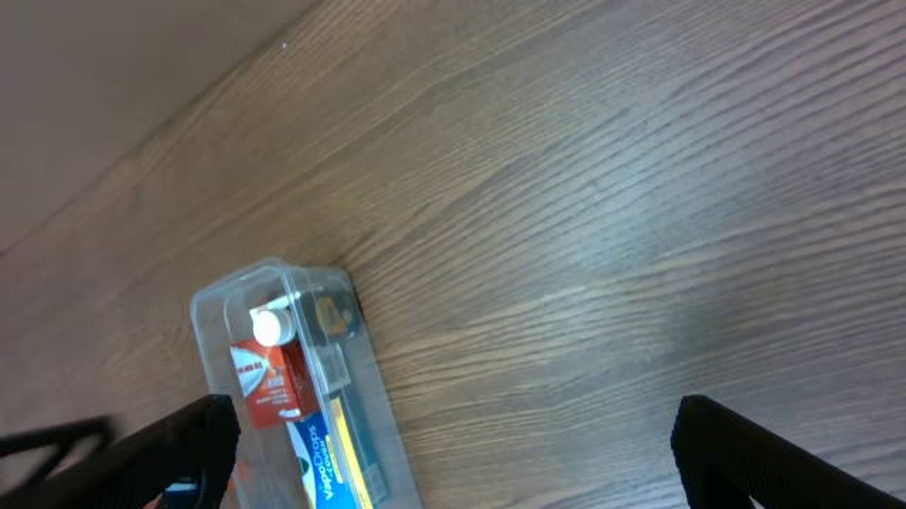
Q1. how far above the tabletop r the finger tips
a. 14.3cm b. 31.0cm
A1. b

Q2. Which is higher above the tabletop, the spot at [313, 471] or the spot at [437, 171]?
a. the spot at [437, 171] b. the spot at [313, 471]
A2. b

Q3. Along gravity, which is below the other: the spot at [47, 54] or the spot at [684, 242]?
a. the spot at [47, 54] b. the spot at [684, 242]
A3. b

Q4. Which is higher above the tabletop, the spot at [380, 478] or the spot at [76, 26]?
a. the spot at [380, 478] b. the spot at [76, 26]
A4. b

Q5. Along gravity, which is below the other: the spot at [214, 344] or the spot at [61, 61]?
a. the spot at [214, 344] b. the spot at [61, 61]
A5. a

